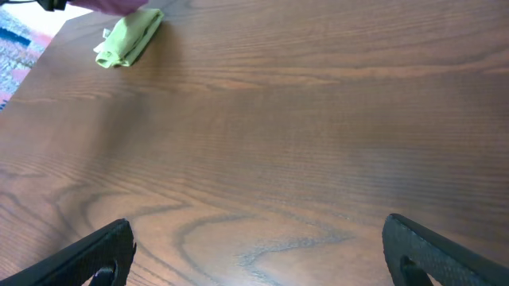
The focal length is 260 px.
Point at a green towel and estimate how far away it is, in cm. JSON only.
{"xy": [119, 51], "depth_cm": 51.8}
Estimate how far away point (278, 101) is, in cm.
34.4
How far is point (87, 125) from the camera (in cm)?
51.9
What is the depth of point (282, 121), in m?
0.327
